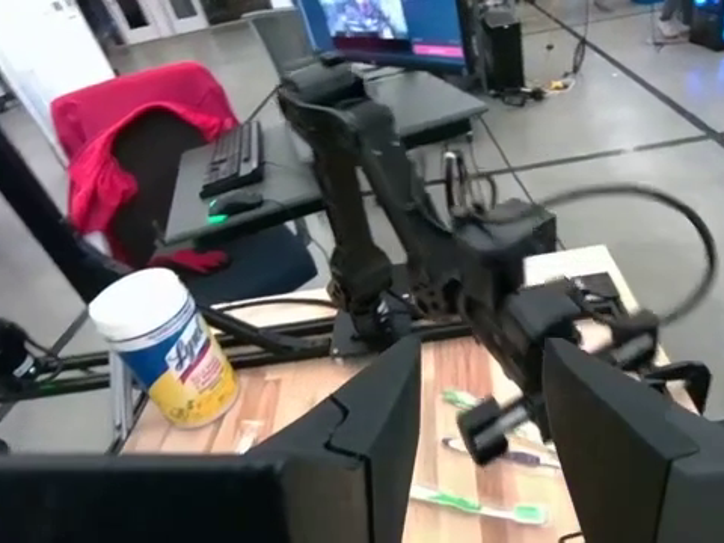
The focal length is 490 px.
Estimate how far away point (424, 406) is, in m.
0.661
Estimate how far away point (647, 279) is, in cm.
207.6
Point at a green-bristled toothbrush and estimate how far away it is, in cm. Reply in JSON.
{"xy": [528, 513], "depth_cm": 51.9}
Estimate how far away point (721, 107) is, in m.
3.297
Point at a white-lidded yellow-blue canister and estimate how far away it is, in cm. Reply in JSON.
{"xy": [145, 317], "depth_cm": 59.1}
